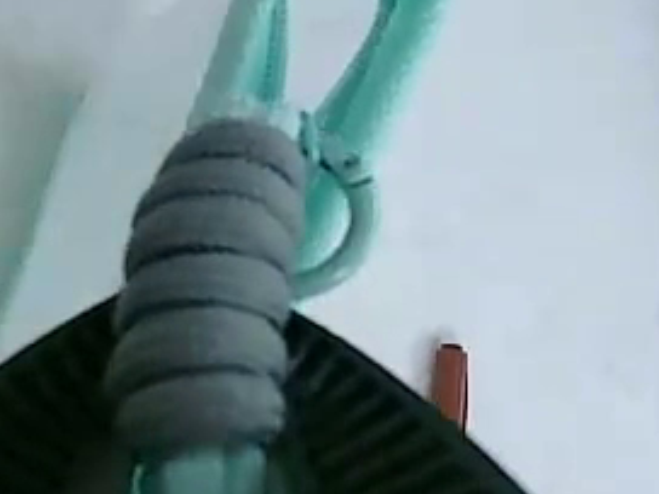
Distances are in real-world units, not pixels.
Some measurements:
Measure the point at 403,349 to the point at 328,85, straight line. Approximately 3.9 in.
Say the depth of the point at 514,395. The depth is 16.5 in.
depth from camera for the point at 146,410 It's 4.2 in away.
